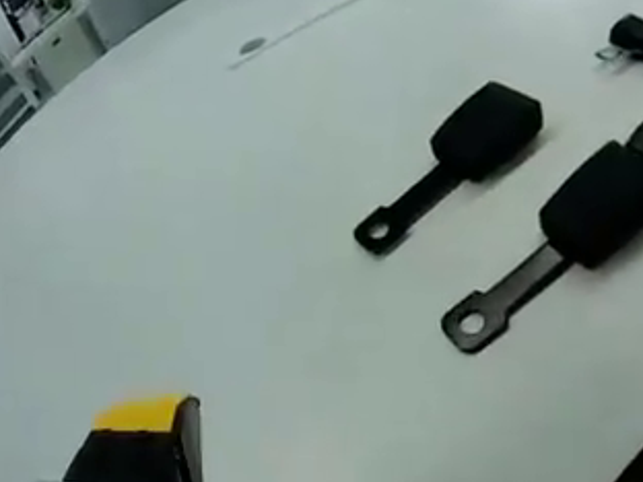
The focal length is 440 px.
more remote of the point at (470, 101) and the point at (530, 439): The point at (470, 101)
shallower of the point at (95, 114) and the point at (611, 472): The point at (611, 472)
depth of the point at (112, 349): 32.7 cm
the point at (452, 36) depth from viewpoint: 40.2 cm
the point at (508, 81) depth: 33.0 cm
